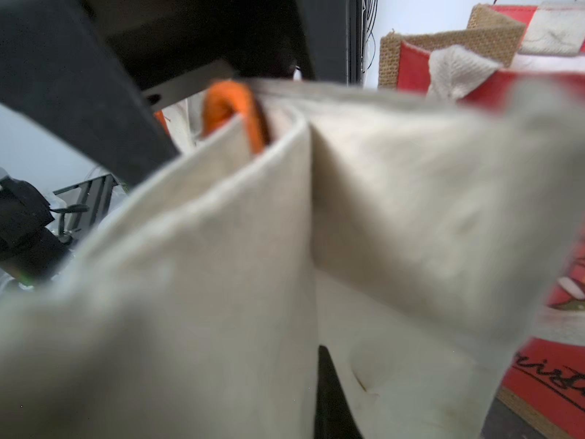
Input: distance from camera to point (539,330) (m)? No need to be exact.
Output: 0.13 m
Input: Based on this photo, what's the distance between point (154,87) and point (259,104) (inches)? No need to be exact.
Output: 2 in
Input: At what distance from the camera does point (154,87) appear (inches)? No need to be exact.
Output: 4 in
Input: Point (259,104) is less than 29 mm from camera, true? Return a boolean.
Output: false
